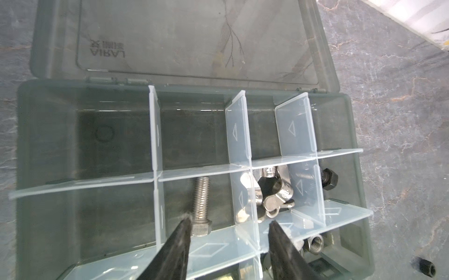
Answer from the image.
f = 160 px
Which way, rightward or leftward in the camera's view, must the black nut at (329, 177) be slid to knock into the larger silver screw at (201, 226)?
Leftward.
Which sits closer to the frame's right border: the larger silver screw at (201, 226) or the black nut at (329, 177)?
The black nut.
